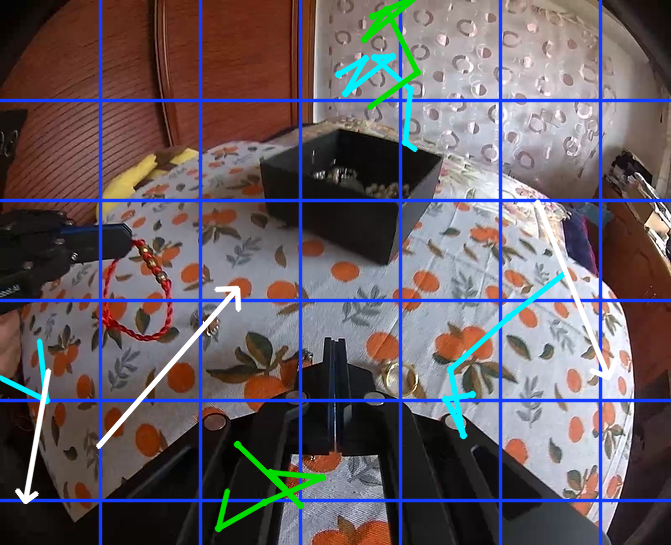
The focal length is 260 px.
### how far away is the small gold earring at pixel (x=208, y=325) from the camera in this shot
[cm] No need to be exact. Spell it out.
sixteen centimetres

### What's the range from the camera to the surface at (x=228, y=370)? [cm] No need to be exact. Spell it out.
fourteen centimetres

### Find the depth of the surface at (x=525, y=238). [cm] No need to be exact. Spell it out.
twenty-three centimetres

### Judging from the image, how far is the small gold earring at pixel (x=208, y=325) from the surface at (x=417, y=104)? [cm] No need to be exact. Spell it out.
two hundred eleven centimetres

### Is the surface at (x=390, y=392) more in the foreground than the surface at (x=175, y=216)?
yes

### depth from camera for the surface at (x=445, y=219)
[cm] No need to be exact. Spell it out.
twenty-four centimetres

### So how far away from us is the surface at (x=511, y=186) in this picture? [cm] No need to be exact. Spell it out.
ninety-two centimetres

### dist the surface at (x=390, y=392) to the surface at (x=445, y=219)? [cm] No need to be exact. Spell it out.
nineteen centimetres

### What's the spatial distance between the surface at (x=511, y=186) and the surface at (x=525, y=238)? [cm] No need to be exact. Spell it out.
one hundred centimetres

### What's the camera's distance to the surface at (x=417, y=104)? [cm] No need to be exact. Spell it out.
one hundred fifty-six centimetres

